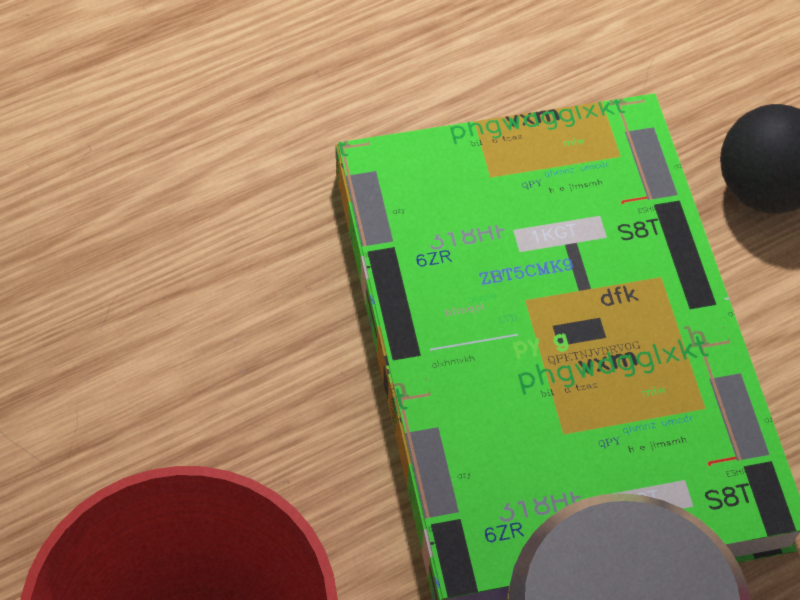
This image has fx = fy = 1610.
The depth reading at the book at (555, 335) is 58.8 cm.
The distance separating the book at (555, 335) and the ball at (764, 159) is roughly 10.8 cm.
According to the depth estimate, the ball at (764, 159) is 61.2 cm from the camera.
